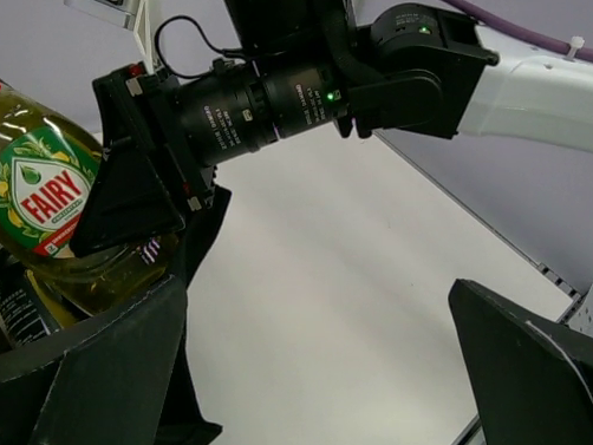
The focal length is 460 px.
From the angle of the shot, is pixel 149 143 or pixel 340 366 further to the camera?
pixel 340 366

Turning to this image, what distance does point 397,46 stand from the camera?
0.846 feet

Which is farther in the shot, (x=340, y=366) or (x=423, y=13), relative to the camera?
(x=340, y=366)

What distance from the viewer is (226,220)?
28.09 inches

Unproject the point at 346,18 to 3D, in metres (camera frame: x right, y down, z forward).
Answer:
(0.029, -0.116, 0.261)

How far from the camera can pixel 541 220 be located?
32.96 inches

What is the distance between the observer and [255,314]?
23.96 inches

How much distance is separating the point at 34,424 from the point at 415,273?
68.9 cm

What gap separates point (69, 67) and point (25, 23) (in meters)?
0.085

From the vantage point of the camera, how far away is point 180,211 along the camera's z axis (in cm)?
30.9

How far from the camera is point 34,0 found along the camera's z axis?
620mm

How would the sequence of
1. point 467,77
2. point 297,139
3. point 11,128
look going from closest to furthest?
point 467,77
point 11,128
point 297,139

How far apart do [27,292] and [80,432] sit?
1.190 feet

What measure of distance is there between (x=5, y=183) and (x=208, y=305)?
0.327 m

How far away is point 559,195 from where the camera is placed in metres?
0.797

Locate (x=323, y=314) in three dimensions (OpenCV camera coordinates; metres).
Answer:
(0.037, 0.127, 0.631)

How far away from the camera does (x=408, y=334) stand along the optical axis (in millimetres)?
637

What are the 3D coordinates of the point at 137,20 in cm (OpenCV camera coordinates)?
(-9.3, -11.8, 27.7)

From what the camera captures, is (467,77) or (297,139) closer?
(467,77)

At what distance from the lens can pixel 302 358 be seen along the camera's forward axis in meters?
0.578

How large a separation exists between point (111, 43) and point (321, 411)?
0.613 metres

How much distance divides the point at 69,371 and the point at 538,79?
0.278 metres

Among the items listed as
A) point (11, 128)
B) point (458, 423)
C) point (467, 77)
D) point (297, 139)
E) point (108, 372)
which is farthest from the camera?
point (297, 139)
